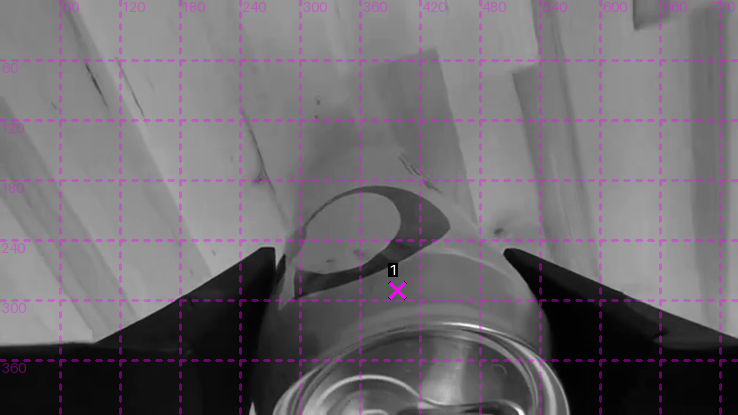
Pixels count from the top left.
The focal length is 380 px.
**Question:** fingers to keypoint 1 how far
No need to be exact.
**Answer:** 4 cm.

